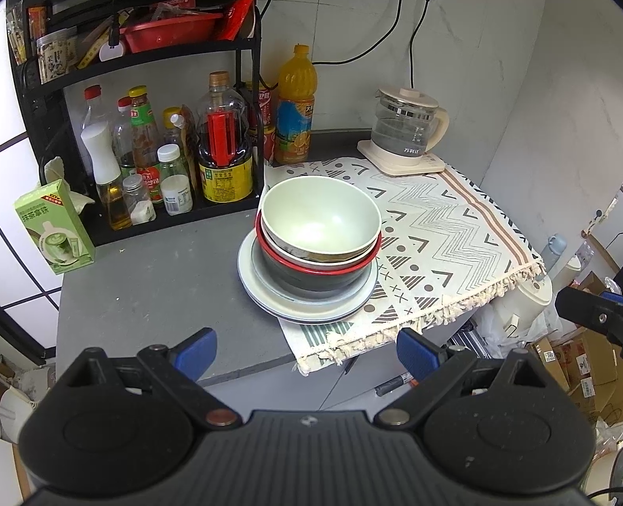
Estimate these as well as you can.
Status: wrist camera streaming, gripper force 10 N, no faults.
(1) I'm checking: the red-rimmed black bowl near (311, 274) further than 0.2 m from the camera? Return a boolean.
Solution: true
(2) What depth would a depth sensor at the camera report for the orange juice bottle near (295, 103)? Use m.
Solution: 0.559
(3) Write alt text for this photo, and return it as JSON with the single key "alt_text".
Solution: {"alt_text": "A two-fingered robot gripper above a grey kitchen counter with stacked dishes, a patterned cloth, a glass kettle and a black rack of bottles."}
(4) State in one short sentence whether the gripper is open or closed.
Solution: The gripper is open.
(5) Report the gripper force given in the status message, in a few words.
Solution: 10 N
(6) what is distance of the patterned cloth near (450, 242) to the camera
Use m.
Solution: 0.554
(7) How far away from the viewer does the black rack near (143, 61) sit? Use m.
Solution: 0.309
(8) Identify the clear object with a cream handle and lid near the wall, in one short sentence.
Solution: It is a glass kettle.
